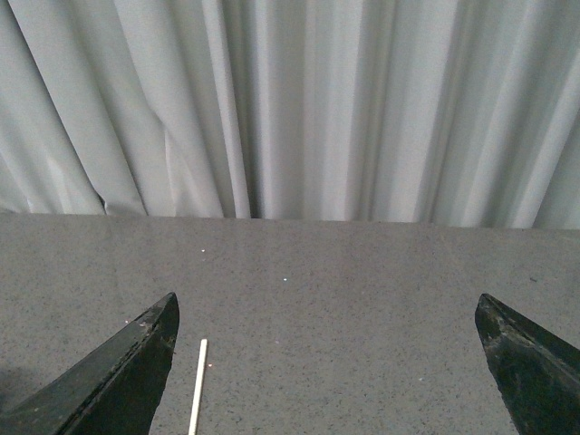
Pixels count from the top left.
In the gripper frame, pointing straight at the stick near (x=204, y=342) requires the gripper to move down.
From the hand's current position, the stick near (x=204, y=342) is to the left.
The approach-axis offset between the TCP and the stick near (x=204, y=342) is 23.5 cm.
